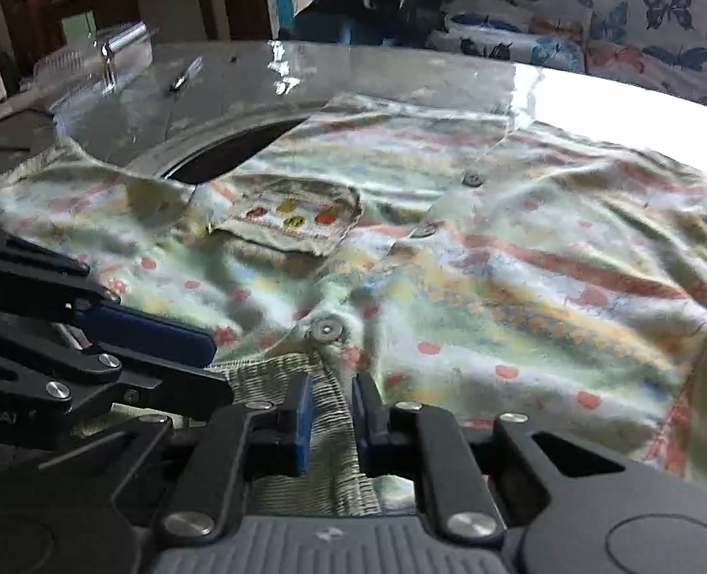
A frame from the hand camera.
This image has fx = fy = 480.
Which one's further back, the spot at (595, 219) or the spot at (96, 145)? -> The spot at (96, 145).
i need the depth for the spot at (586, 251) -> 23.3 centimetres.
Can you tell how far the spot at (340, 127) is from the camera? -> 37.5 centimetres.
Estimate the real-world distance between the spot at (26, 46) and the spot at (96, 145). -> 454.1 centimetres.
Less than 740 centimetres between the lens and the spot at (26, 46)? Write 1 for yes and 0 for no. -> 1
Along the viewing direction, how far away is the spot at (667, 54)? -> 128.5 centimetres.
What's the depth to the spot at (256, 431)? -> 9.6 centimetres.
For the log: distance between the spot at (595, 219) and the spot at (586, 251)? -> 3.7 centimetres.
